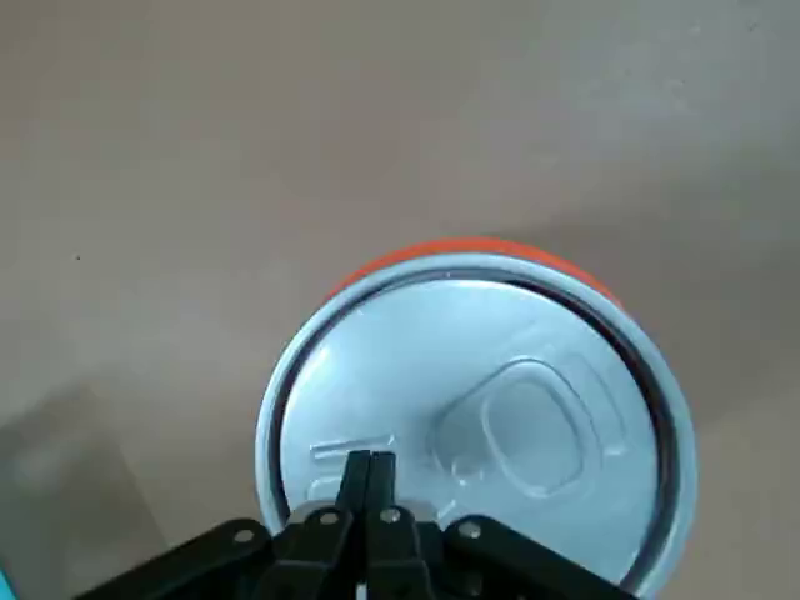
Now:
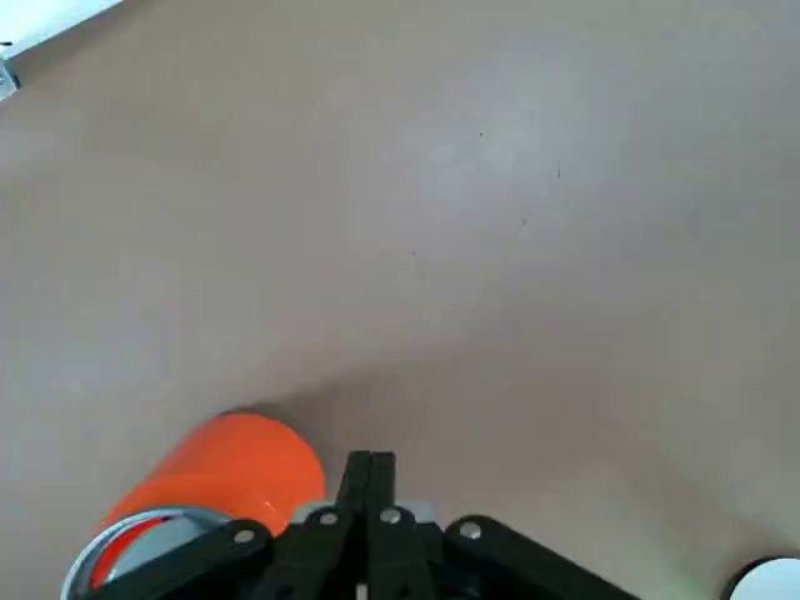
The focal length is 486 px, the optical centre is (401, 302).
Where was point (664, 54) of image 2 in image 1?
out of view
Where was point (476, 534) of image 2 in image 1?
on the gripper
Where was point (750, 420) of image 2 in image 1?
out of view
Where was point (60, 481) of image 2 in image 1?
[220, 351]
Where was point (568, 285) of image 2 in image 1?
out of view
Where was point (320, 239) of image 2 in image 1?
out of view
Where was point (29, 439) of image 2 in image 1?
[183, 291]
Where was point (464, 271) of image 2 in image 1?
out of view
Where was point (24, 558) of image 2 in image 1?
[178, 451]
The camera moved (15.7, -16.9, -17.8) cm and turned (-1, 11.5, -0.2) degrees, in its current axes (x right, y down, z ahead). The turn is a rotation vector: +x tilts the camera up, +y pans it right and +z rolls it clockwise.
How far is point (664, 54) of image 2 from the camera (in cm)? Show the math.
Same point in image 1: out of view, so can't triangulate
Depth ≈ 54.2 cm
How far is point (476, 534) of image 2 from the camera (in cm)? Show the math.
Same point in image 1: it moves with the camera, so can't triangulate
Depth ≈ 9.9 cm
